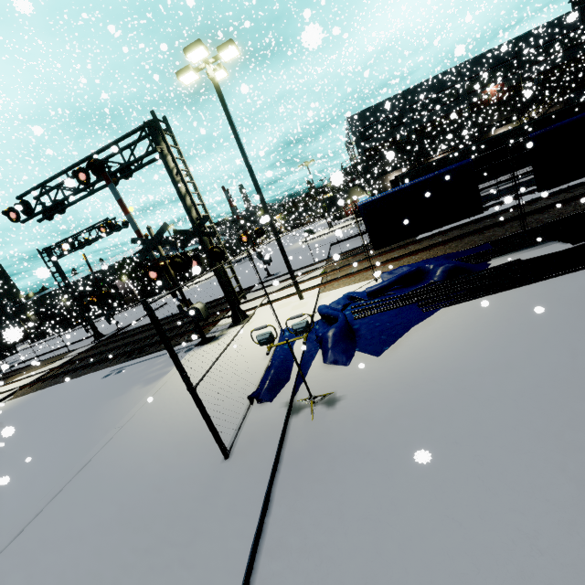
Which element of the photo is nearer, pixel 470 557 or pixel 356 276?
pixel 470 557

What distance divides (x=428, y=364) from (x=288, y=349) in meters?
3.81

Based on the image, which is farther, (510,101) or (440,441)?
(510,101)

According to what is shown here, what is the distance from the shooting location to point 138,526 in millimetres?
4430

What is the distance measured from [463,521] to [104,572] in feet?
15.0

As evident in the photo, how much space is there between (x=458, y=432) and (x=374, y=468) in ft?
4.12

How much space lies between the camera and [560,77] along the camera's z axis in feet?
127

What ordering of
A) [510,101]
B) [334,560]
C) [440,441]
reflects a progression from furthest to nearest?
[510,101] → [440,441] → [334,560]

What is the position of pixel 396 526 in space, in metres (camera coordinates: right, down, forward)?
(1.15, 2.59, 3.25)

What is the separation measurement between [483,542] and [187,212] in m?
12.6

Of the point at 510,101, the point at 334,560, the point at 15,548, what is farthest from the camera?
the point at 510,101

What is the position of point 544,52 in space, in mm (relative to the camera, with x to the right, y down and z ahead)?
(35056, -33402, 40719)

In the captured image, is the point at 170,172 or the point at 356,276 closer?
the point at 170,172

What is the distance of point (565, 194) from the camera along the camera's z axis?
1279 cm

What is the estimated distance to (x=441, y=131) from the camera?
45281mm

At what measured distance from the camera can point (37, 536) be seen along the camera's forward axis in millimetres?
5098

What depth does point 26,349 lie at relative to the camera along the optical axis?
176ft

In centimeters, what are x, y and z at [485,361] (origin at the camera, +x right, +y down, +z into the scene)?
(340, 121, 514)

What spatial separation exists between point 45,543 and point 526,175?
113ft

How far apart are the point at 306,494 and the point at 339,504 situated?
53 centimetres

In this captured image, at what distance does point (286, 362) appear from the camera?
748 centimetres

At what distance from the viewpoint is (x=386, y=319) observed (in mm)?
8125

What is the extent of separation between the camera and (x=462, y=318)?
22.2ft
